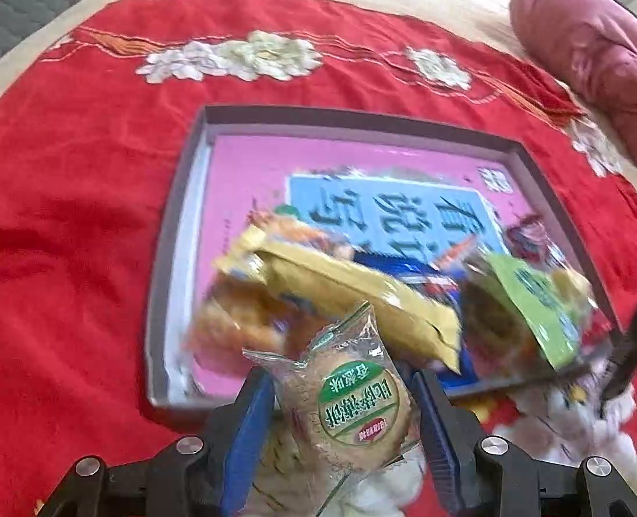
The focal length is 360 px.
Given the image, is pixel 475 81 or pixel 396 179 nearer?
pixel 396 179

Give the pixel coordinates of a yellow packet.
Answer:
(354, 298)

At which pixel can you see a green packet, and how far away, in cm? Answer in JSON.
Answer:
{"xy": [535, 301], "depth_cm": 17.9}

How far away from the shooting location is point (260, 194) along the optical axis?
247 mm

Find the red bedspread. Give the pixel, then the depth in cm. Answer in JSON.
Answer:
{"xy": [62, 233], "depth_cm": 19.7}

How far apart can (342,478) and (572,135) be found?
1.700 ft

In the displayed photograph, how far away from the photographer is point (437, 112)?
34.5 centimetres

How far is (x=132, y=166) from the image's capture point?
0.235 metres

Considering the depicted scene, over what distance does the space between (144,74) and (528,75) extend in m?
0.525

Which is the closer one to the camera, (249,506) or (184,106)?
(249,506)

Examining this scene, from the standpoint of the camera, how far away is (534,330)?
162 millimetres

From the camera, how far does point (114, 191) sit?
21.5 centimetres

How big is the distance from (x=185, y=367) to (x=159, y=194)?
122mm

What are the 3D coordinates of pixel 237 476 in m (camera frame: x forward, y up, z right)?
(0.071, -0.050, -0.020)

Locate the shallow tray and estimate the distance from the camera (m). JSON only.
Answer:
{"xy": [178, 210], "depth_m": 0.206}

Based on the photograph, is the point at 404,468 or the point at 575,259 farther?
the point at 575,259

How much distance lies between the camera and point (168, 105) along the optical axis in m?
0.288

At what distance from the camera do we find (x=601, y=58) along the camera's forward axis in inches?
18.71

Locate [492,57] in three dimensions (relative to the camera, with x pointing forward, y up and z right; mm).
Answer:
(444, 316, 257)

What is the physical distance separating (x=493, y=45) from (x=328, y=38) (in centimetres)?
43.0

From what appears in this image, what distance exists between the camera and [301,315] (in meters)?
0.158

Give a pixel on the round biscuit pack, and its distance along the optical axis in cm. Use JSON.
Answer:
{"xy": [354, 402], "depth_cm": 9.2}
